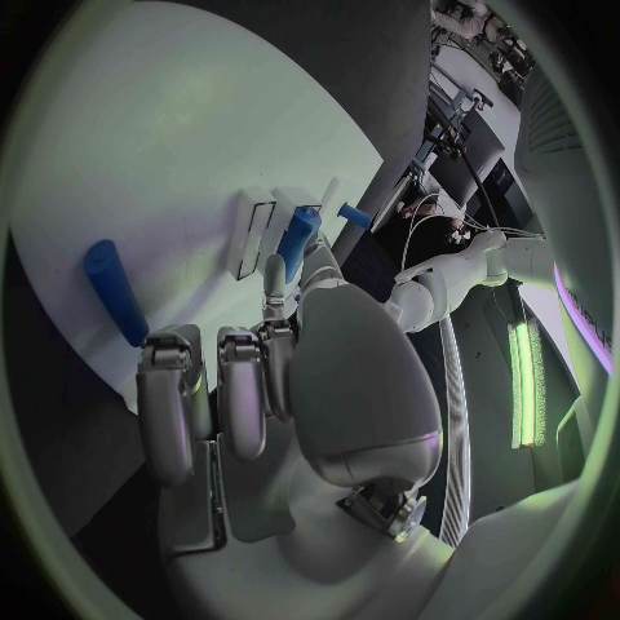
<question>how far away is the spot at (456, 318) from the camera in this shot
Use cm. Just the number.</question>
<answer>222.6</answer>
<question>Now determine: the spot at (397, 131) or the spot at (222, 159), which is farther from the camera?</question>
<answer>spot at (397, 131)</answer>
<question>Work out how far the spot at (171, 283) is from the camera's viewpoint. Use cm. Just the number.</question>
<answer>8.6</answer>
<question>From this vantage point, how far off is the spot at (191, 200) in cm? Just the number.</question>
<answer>6.7</answer>
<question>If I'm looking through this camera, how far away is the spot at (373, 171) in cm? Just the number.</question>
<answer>24.2</answer>
